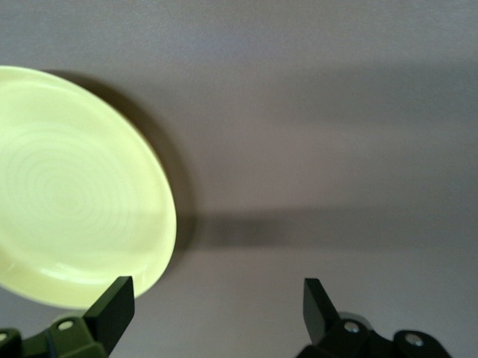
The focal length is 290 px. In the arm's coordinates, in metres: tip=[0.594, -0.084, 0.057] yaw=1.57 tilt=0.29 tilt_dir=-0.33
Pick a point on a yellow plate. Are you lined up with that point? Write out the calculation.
Yellow plate: at (88, 214)
Where the gripper would land: (232, 234)
Error right in the picture: about -0.109 m
Error up in the picture: about 0.013 m
Picture right, in the arm's axes = (cos(yaw), sin(yaw)) = (cos(1.57), sin(1.57)) = (0.001, 1.000)
Picture up, in the arm's axes = (-sin(yaw), cos(yaw)) = (-1.000, 0.001)
Move = error right * picture right + error up * picture up = -0.109 * (0.001, 1.000) + 0.013 * (-1.000, 0.001) = (-0.013, -0.109) m
Goal = tip + move = (0.594, -0.084) + (-0.013, -0.109) = (0.581, -0.193) m
Distance to move = sqrt((-0.013)^2 + (-0.109)^2) = 0.110 m
Lined up (within 0.02 m)? 0.110 >= 0.02, so no
